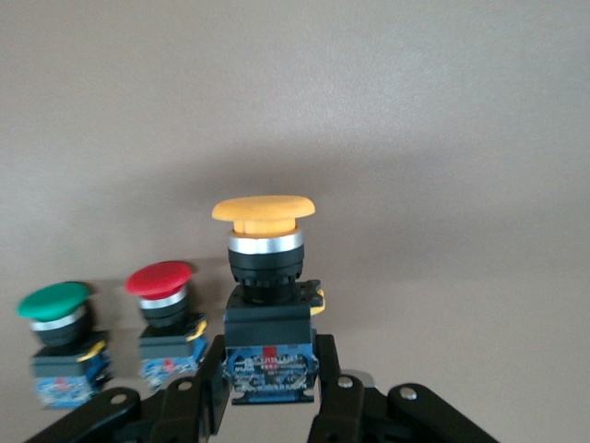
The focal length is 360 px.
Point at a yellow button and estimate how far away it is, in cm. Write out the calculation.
Pixel: (263, 216)
Endpoints: (212, 216), (304, 216)
Size in the image = 304 - 212 = 92 px
Actual size ~ 3.7 cm
Distance from the camera = focal length * actual size / size in the image = 360 * 3.7 / 92 = 14.5 cm
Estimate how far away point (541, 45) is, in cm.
20.0
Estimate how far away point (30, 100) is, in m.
0.218
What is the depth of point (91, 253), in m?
0.241
